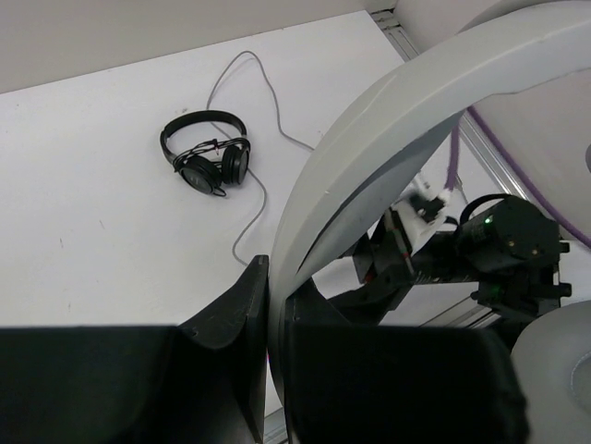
Query: Not the pixel distance, the real one: how far is the spot at (365, 240) from the spot at (95, 221)?
Result: About 44.8 cm
Query: In three-dimensional space, how far apart are the spot at (239, 232) and the spot at (529, 306)?
Result: About 42.8 cm
Query: Depth to the spot at (282, 248), please.
Result: About 10.2 cm
Query: How far is the spot at (47, 196) located from the spot at (282, 248)?
Result: About 64.0 cm
Query: Which has the lower depth value, the spot at (365, 240) or the spot at (288, 217)?
Result: The spot at (288, 217)
